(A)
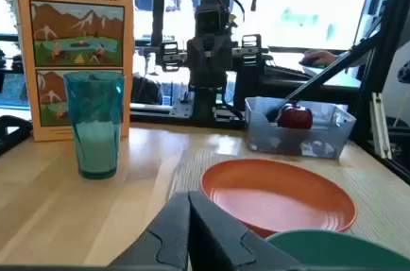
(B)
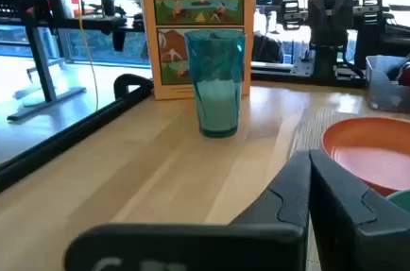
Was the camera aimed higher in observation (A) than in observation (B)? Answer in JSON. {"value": "yes"}
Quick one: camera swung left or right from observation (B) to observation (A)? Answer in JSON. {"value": "right"}
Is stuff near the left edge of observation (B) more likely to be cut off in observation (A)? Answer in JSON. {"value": "yes"}
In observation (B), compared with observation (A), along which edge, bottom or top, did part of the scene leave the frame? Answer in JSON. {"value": "top"}
